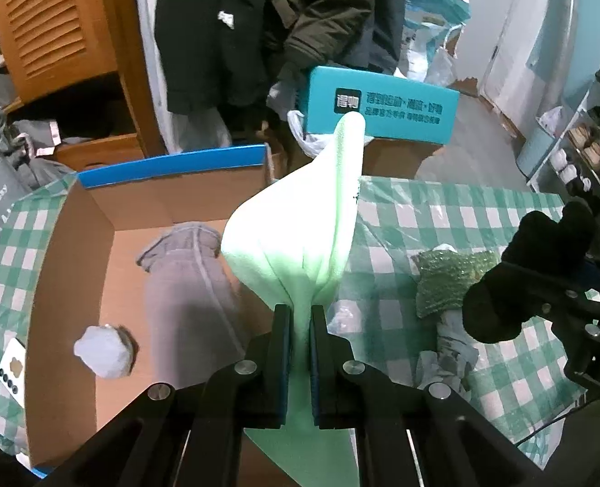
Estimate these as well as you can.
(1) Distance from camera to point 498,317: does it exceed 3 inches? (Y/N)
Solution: Y.
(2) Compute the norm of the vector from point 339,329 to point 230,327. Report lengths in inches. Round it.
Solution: 4
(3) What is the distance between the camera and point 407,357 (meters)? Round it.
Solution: 0.27
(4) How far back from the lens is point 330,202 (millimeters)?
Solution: 133
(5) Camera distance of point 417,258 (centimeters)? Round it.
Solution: 33
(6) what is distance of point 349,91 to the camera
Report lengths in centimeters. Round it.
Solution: 46
